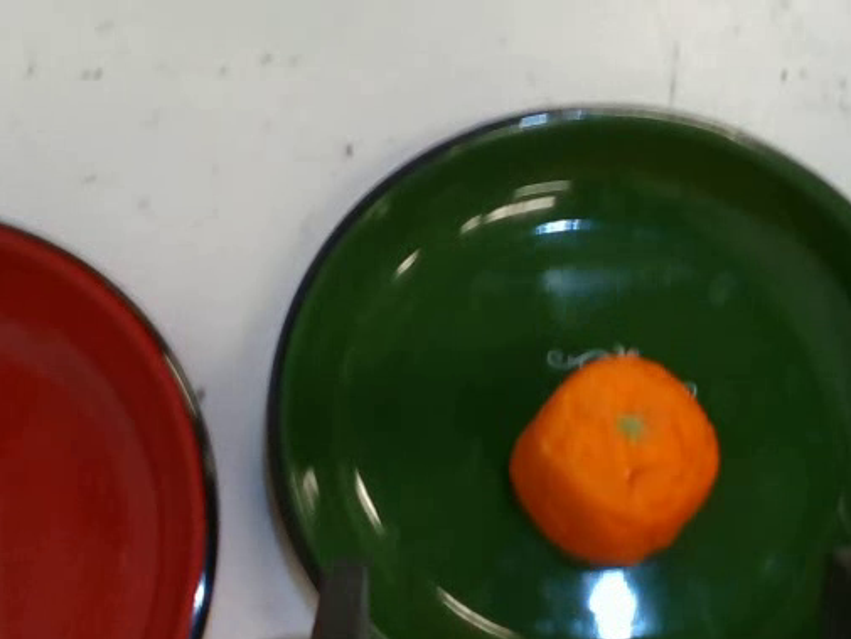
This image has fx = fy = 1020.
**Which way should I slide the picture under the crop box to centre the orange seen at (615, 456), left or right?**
Left

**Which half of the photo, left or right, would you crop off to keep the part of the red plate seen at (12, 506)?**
Right

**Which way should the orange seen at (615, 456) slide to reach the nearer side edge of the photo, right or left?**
Right

